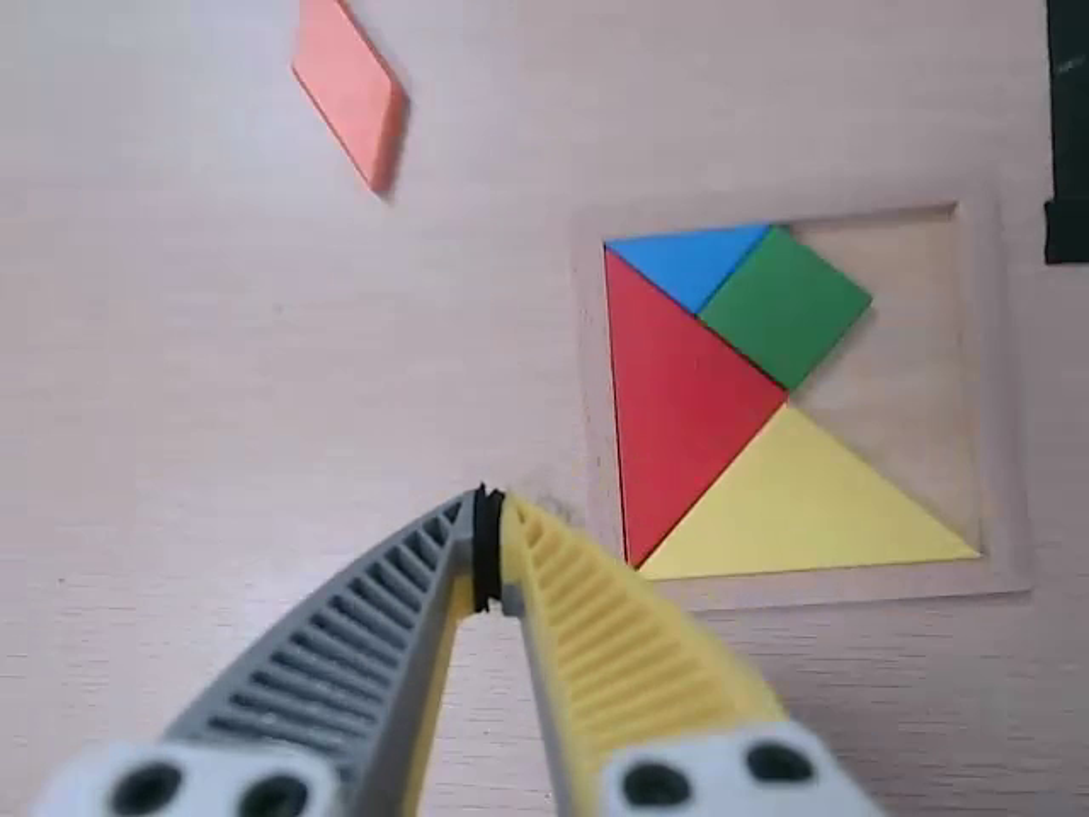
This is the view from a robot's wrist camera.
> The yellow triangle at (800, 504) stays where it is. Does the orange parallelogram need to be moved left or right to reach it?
right
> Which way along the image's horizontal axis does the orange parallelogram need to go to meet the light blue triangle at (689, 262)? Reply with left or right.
right
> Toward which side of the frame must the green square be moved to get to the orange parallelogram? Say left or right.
left
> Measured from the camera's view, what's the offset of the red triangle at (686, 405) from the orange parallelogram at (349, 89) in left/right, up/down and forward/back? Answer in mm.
104mm to the right, then 101mm down, then 18mm back
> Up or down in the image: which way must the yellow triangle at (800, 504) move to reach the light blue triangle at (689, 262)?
up
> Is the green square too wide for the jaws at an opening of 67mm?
nope
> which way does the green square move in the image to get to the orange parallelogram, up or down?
up
